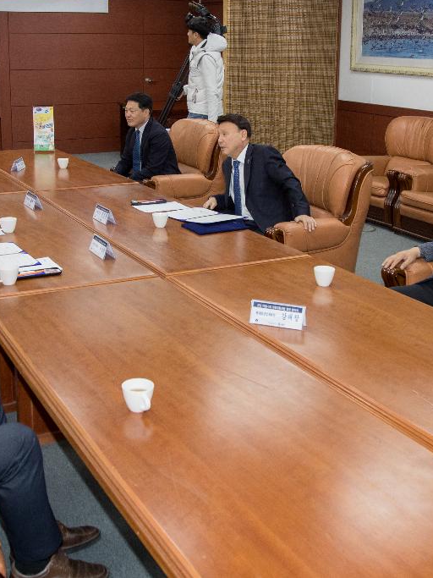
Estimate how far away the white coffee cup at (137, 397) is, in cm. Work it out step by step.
Endpoints: (137, 377), (137, 413)
Actual span ~ 8.9 cm
Span in pixels = 413 - 377 = 36 px
Focal length ~ 750 px
Distance = focal length * actual span / span in pixels = 750 * 8.9 / 36 = 185.4 cm
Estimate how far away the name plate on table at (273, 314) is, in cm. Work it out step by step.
Endpoints: (249, 311), (305, 319)
Actual span ~ 18.6 cm
Span in pixels = sqrt((305 - 249)**2 + (319 - 311)**2) = 57 px
Distance = focal length * actual span / span in pixels = 750 * 18.6 / 57 = 244.7 cm
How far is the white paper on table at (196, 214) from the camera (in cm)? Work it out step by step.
Endpoints: (167, 213), (218, 214)
Actual span ~ 27.1 cm
Span in pixels = sqrt((218 - 167)**2 + (214 - 213)**2) = 51 px
Distance = focal length * actual span / span in pixels = 750 * 27.1 / 51 = 398.5 cm
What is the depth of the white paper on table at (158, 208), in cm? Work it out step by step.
Endpoints: (137, 209), (185, 205)
Actual span ~ 27.5 cm
Span in pixels = sqrt((185 - 137)**2 + (209 - 205)**2) = 48 px
Distance = focal length * actual span / span in pixels = 750 * 27.5 / 48 = 429.7 cm
